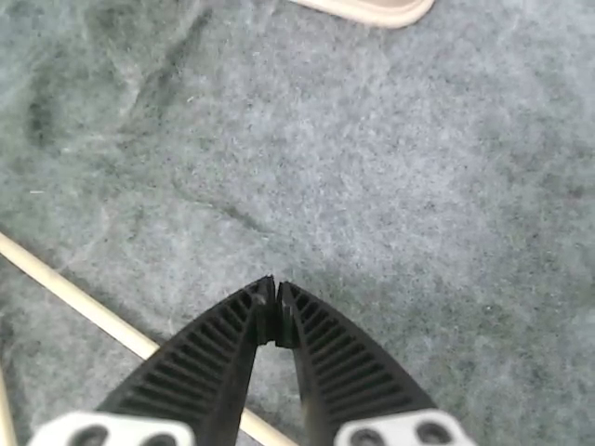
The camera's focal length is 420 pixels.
### which one is more distant the point at 246,63 or the point at 481,420
The point at 246,63.

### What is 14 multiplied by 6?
14 multiplied by 6 is 84.

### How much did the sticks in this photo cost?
I can't tell what they cost from the photo.

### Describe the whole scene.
A black two-fingered gripper with its tips together reaches over a mottled grey-green surface. Pale thin sticks lie on the left and lower part of the view, and a light-coloured object with a rounded corner is partly visible at the top.

### How far off is the point at 428,211 from whoever took this picture, in mm?
Approx. 148mm.

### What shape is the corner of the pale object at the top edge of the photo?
Smoothly rounded.

